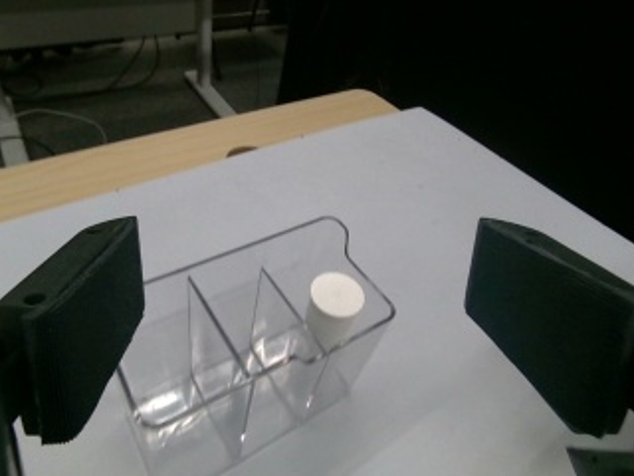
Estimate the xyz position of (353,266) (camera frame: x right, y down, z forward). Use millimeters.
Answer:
(19, 15, 229)

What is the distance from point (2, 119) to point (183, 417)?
1.628 meters

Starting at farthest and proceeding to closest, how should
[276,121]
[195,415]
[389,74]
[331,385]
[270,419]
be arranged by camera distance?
[389,74] > [276,121] > [331,385] > [270,419] > [195,415]

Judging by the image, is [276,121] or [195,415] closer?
[195,415]

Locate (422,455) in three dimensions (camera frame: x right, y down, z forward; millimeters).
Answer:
(61, 126, 256)

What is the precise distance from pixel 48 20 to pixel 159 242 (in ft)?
4.556

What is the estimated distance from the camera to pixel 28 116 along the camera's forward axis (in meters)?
1.417

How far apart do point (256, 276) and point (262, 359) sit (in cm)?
5.3

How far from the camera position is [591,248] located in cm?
42.4

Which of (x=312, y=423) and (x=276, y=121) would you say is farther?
(x=276, y=121)

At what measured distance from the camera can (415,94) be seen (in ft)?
3.518

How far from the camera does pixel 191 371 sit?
0.805ft

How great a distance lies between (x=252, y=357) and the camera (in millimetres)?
240

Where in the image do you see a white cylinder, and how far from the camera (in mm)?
(335, 306), 205 mm

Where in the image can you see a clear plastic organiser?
[254,357]

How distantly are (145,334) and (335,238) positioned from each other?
10.7cm

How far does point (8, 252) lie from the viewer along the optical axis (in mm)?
291

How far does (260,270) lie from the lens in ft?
0.727

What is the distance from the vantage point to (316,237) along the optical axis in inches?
9.14
